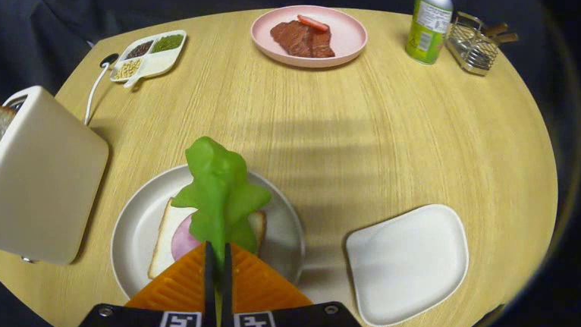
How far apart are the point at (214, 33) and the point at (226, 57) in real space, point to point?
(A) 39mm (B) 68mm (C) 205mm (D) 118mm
(D) 118mm
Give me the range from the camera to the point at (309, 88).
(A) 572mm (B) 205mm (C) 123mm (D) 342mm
(D) 342mm
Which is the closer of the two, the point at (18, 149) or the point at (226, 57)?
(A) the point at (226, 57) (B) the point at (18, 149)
(B) the point at (18, 149)
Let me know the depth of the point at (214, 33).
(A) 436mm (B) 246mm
(A) 436mm
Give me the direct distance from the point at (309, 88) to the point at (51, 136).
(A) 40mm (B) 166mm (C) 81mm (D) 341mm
(D) 341mm
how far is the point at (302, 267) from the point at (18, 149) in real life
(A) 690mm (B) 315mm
(B) 315mm
